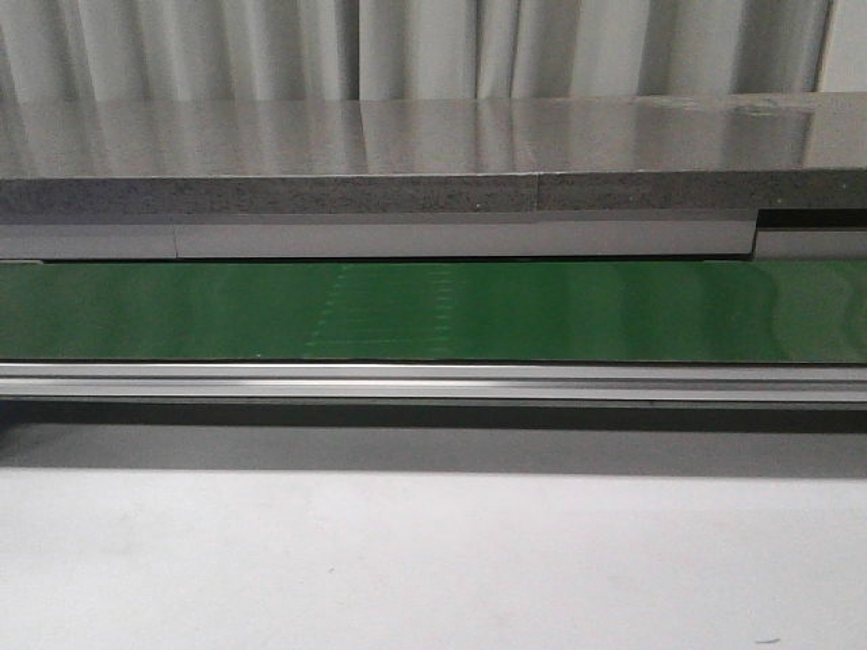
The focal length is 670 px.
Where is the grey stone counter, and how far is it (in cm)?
(808, 152), 120.3 cm
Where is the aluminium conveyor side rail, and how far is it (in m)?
(342, 382), 0.367 m
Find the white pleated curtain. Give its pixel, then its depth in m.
(52, 50), 1.270 m
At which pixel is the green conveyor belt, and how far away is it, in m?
(692, 312), 0.404 m
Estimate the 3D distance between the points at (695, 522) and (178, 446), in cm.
29.7
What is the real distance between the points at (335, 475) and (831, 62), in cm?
122.4
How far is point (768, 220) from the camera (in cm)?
69.8
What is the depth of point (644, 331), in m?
0.382
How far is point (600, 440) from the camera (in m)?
0.402
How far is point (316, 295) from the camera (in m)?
0.438
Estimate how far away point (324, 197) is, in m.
0.656
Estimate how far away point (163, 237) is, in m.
0.700
